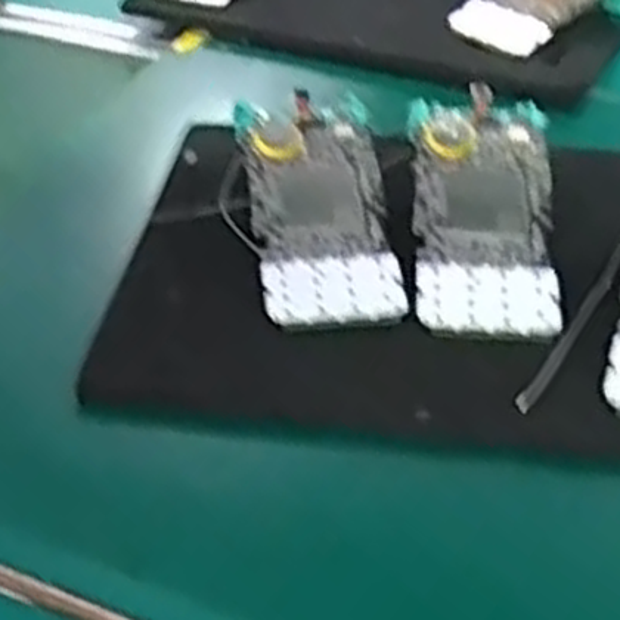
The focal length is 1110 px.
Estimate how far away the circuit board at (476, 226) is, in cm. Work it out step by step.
Edges: (483, 81), (492, 339)
Actual span ≈ 12.9 cm
Span in the image = sqrt((492 - 483)^2 + (339 - 81)^2) = 258 px
Depth = focal length * actual span / span in the image = 1110 * 12.9 / 258 = 55.5 cm
